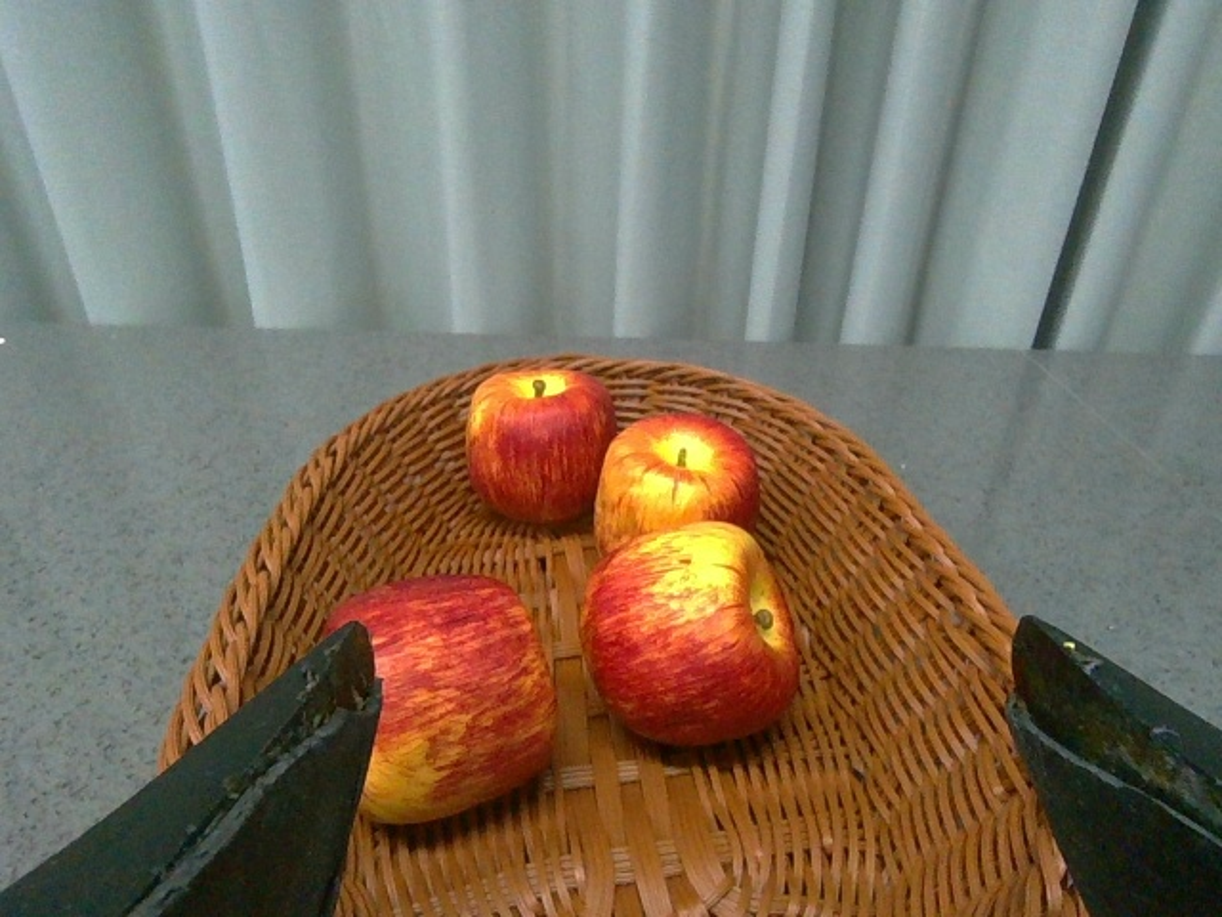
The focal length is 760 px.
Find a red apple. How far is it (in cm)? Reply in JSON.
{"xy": [541, 425], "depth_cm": 31.7}
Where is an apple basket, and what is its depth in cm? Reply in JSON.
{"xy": [884, 801], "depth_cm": 23.0}
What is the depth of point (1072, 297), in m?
0.615
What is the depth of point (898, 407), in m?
0.523
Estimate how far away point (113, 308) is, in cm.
61.6
